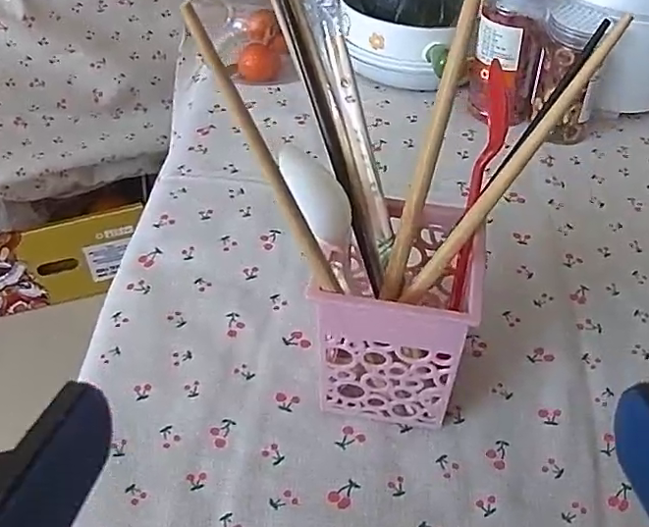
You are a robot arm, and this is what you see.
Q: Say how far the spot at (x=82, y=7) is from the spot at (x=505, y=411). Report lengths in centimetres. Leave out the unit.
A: 60.2
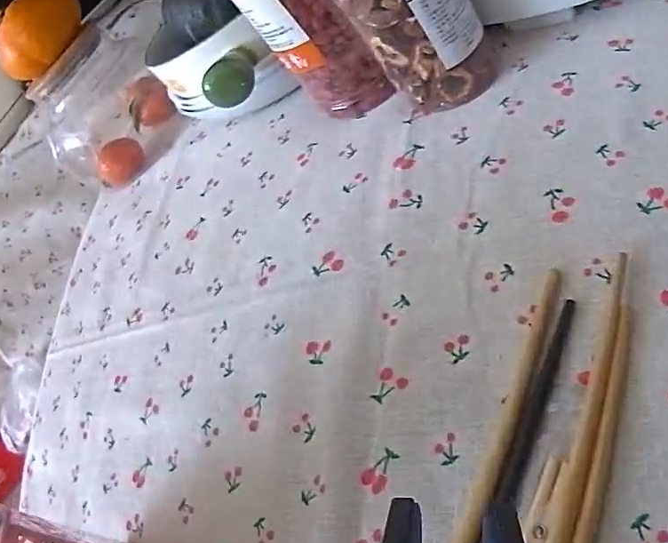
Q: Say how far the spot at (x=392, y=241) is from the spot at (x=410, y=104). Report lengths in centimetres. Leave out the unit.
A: 9.5
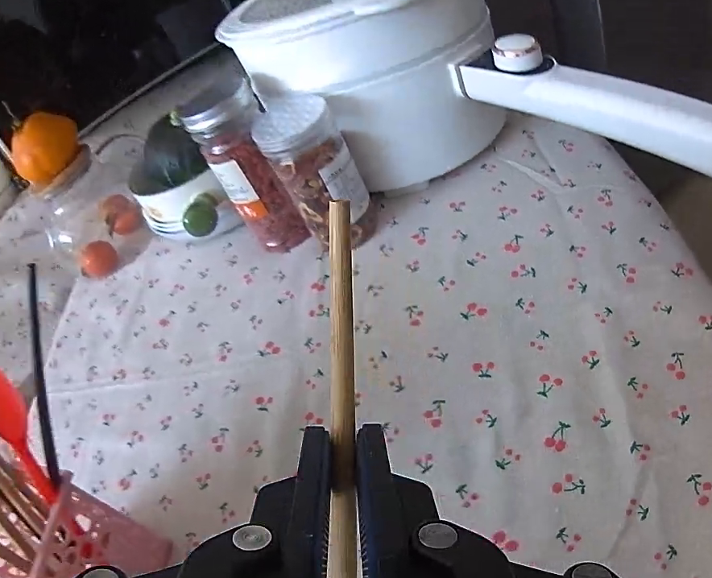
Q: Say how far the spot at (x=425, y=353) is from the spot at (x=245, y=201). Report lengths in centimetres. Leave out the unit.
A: 19.0
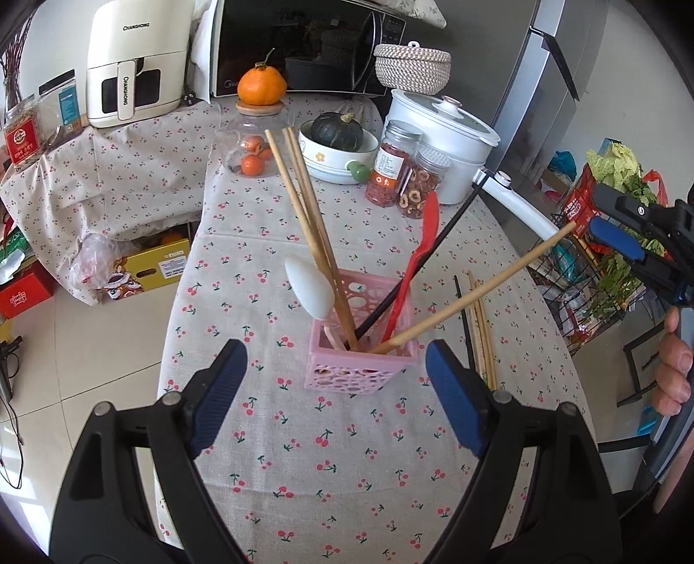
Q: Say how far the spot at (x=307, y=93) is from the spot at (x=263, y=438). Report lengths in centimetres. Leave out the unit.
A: 66.8
